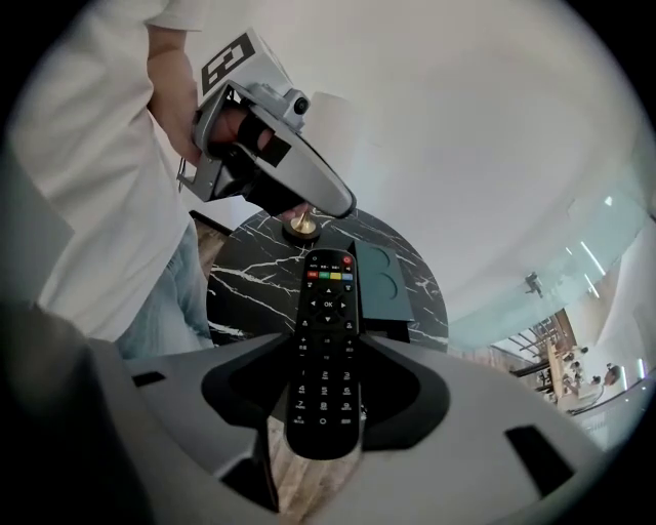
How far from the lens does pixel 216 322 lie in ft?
0.904

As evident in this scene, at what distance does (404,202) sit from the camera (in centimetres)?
62.6

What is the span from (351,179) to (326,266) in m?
0.629

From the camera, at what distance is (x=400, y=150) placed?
488mm

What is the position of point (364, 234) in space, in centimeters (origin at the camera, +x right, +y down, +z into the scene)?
(14.0, -10.5, 61.0)

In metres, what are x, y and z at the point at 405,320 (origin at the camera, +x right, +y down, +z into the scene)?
(0.185, 0.147, 0.343)

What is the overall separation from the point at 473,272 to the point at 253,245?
1127 millimetres

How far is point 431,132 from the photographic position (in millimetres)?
403

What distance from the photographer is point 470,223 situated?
1.864ft

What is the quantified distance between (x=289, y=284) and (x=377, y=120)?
2.090ft

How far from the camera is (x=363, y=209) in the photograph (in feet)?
2.327

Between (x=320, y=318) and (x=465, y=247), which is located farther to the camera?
(x=465, y=247)

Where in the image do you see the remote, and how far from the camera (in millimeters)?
(325, 309), 105 millimeters

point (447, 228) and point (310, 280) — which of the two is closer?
point (310, 280)

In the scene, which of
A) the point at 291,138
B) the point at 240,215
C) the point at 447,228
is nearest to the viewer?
the point at 291,138

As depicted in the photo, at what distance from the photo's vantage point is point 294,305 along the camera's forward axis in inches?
14.08

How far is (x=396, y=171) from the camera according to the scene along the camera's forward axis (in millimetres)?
550

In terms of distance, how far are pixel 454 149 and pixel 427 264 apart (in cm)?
59.2
